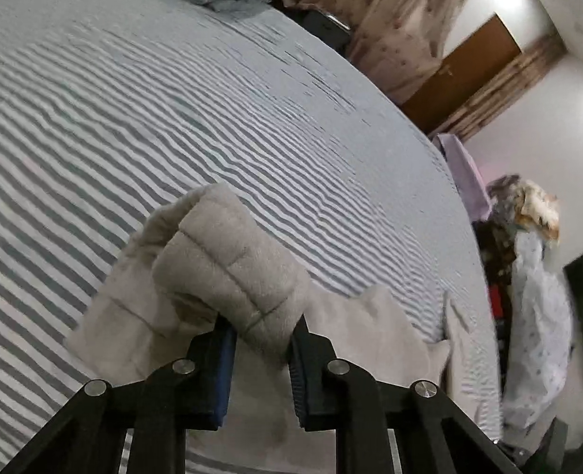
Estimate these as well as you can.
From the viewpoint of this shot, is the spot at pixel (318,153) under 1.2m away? Yes.
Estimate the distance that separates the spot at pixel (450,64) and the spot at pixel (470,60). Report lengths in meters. 0.31m.
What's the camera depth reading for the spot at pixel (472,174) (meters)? 2.33m.
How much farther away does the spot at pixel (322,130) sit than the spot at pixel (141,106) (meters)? 0.29m.
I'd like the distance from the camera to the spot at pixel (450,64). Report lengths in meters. 2.80m.
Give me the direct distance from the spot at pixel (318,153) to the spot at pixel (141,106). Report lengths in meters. 0.34m.
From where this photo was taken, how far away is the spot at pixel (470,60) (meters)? 2.66m.
